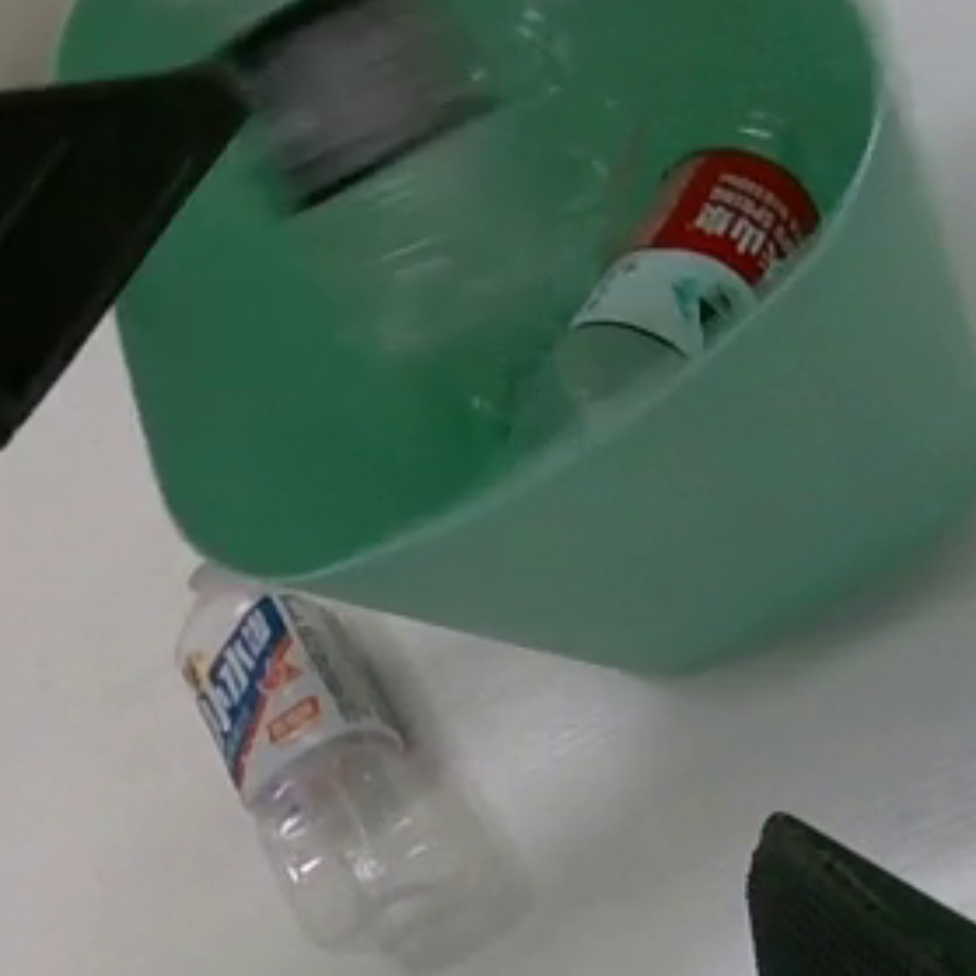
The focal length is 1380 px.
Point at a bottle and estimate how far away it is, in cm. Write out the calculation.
Location: (383, 862)
Endpoints: (193, 581), (446, 959)
Size in pixels = √((446 - 193)² + (959 - 581)²) = 455 px
Real size ≈ 19.8 cm
Distance from the camera = focal length · real size / size in pixels = 1380 · 19.8 / 455 = 60.1 cm
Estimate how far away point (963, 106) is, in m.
0.516
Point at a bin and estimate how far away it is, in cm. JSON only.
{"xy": [809, 456], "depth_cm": 36.0}
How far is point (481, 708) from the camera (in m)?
0.581
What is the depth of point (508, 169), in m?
0.481
